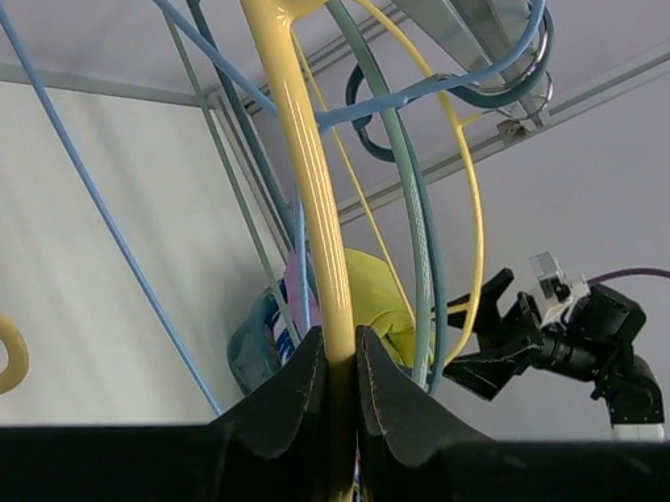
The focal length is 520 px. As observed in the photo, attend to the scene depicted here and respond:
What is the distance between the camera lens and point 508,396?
952 mm

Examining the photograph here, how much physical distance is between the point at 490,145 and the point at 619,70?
19.4cm

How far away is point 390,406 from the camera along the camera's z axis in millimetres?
87

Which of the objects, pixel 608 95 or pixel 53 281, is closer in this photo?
pixel 53 281

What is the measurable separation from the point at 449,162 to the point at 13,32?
596 millimetres

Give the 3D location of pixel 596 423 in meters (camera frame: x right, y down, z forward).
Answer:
(0.465, 0.307, 0.889)

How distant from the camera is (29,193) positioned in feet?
1.84

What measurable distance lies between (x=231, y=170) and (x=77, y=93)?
0.28m

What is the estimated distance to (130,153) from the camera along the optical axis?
2.372ft

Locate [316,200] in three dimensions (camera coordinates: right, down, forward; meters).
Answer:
(-0.004, -0.011, 0.110)

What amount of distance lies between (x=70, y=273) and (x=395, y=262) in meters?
0.62

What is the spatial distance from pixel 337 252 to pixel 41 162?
0.59 metres

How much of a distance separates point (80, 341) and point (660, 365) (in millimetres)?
858

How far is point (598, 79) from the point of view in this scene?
717 millimetres

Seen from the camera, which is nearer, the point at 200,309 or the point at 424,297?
the point at 424,297

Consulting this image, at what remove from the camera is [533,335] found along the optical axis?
1.831ft

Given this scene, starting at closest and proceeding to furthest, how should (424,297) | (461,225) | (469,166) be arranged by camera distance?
(424,297) < (469,166) < (461,225)

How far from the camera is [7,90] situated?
594 mm

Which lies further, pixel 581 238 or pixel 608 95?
pixel 581 238

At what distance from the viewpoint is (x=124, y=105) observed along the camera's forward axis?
753 millimetres

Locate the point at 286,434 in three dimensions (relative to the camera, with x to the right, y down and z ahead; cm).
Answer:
(-0.7, 2.7, 7.4)

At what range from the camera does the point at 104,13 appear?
61.8cm

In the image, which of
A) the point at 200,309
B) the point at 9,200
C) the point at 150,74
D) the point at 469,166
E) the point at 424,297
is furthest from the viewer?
the point at 150,74
